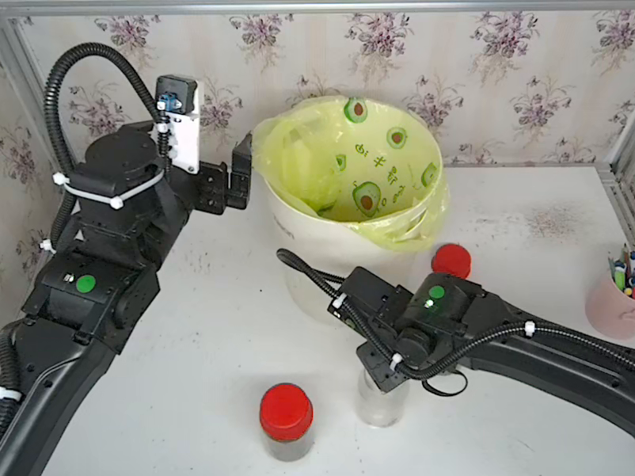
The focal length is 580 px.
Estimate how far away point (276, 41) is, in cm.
106.2
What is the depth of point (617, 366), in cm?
47.1
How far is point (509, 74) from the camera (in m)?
1.119
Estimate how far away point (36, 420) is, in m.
0.416
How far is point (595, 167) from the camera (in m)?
1.264
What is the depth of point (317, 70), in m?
1.115
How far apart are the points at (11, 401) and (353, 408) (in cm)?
57.1
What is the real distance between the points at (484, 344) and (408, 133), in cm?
45.1
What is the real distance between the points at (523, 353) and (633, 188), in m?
0.921
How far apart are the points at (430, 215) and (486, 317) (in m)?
0.314
